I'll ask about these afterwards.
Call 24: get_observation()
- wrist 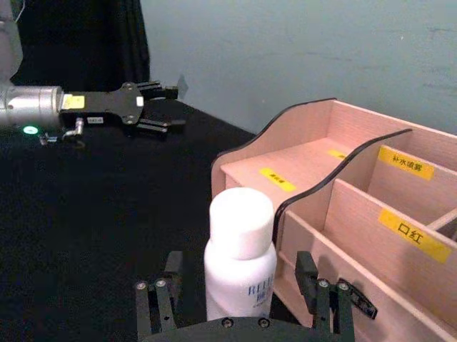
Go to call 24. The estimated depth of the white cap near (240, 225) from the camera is 5.5 in.
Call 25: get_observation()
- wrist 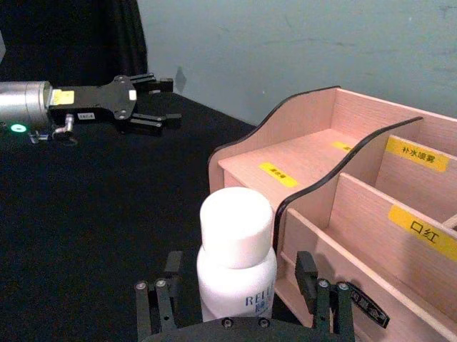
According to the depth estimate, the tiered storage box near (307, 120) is 13.7 in from the camera.
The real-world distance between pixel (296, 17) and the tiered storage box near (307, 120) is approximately 8.1 in.
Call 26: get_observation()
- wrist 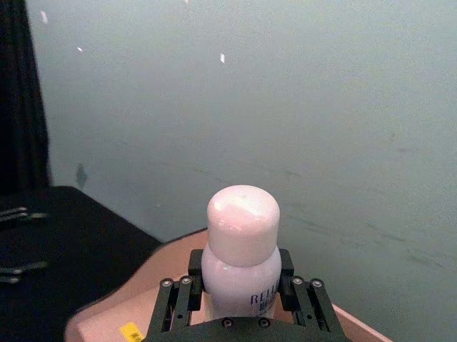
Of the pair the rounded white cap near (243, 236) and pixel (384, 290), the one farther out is pixel (384, 290).
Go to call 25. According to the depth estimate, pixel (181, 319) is 9.4 in from the camera.
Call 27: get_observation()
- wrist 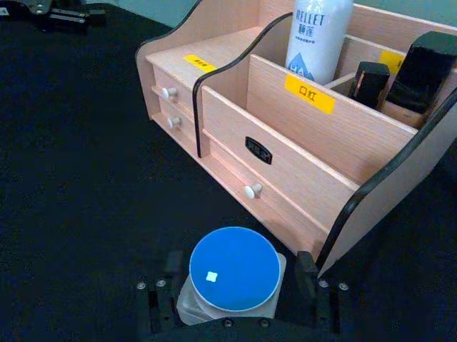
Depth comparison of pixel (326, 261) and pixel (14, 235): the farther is pixel (14, 235).
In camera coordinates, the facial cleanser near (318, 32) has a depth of 8.4 in.
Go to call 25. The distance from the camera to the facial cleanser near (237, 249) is 5.0 in.
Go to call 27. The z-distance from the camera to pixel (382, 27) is 10.4 in.
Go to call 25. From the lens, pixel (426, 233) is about 7.2 in away.
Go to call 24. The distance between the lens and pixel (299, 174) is 12.0 in.
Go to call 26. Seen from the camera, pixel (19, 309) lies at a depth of 15.4 in.
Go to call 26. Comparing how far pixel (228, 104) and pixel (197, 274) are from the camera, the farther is pixel (228, 104).
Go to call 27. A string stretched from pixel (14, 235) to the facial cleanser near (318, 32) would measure 12.0 in.
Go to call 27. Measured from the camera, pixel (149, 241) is 9.5 in away.
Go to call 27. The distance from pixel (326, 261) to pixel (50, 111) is 15.4 in.
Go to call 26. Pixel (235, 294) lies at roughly 5.1 in from the camera.
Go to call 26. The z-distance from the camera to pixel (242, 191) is 5.2 in.
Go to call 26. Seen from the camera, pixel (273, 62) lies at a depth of 14.0 in.
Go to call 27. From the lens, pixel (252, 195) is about 9.6 in away.
